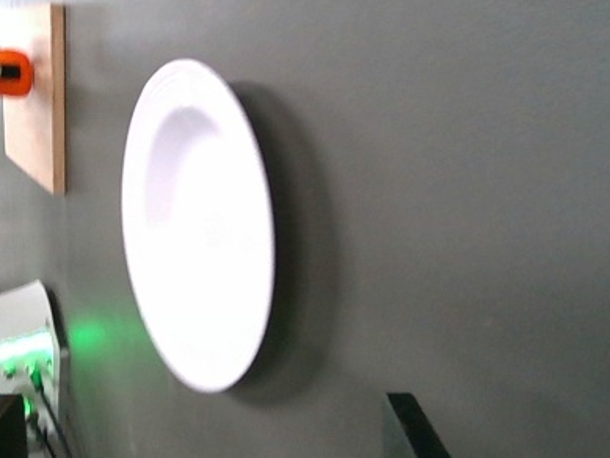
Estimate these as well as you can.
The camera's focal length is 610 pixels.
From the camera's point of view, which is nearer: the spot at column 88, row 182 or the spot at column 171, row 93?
the spot at column 171, row 93
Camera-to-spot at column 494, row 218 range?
248 millimetres
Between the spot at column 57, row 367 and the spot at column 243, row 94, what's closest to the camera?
the spot at column 243, row 94
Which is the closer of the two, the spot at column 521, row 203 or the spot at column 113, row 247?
the spot at column 521, row 203
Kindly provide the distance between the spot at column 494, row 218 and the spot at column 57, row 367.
725 millimetres
